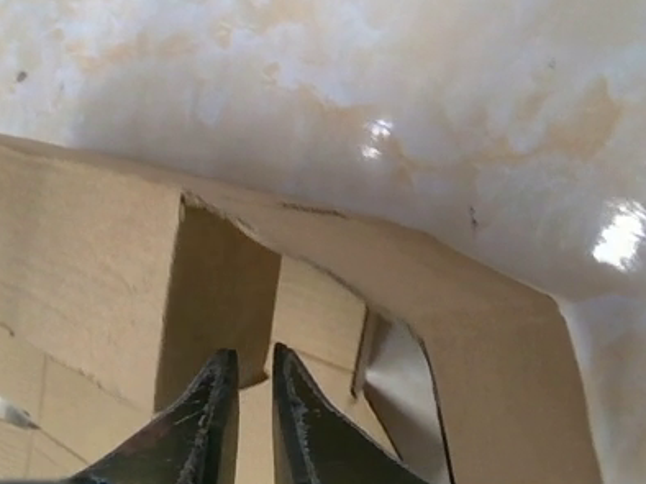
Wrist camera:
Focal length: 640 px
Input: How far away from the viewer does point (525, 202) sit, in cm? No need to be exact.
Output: 18 centimeters.
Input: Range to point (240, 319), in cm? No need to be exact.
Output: 16 centimeters.
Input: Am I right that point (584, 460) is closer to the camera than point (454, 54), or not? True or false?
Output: True.
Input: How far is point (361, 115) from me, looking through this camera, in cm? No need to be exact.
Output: 21 centimeters.
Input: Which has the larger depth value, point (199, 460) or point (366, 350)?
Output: Point (366, 350).
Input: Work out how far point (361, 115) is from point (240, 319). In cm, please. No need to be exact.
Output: 8 centimeters.
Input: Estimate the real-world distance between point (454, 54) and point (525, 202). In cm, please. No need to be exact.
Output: 5 centimeters.
